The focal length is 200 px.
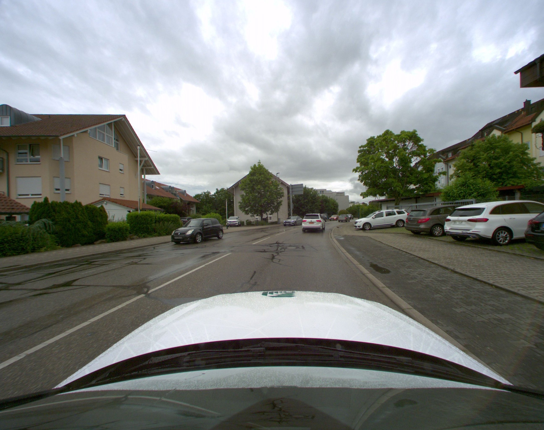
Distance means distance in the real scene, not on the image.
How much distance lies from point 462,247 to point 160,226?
18528 millimetres

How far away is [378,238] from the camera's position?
11.3 meters

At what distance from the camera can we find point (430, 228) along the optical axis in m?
10.4

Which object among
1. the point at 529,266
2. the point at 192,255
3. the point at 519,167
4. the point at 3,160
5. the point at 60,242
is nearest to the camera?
the point at 529,266

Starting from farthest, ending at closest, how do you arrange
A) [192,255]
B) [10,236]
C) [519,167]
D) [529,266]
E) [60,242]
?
[519,167]
[60,242]
[10,236]
[192,255]
[529,266]

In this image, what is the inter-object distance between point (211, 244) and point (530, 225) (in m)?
12.3

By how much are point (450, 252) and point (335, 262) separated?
12.9ft

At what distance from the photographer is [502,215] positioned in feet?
24.2

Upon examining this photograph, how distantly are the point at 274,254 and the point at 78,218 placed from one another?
12.4 m

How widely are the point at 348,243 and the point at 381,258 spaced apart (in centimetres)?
378

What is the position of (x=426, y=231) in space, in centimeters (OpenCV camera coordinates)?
(772, 88, 1041)

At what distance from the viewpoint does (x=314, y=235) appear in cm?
1534

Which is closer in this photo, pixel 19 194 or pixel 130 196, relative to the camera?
pixel 19 194

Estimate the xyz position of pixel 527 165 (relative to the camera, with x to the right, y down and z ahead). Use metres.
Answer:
(33.02, -6.20, 26.67)

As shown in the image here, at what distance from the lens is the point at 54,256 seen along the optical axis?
8552 mm

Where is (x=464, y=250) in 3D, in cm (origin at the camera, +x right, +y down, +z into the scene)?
(647, 124, 698)

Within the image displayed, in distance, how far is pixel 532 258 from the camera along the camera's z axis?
5.52 metres

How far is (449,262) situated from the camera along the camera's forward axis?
5627mm

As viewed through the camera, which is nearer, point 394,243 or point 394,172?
point 394,243

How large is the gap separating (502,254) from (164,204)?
3581 centimetres

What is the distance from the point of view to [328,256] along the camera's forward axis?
7488 mm

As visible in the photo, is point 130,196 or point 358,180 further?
point 130,196

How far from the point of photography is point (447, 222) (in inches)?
344
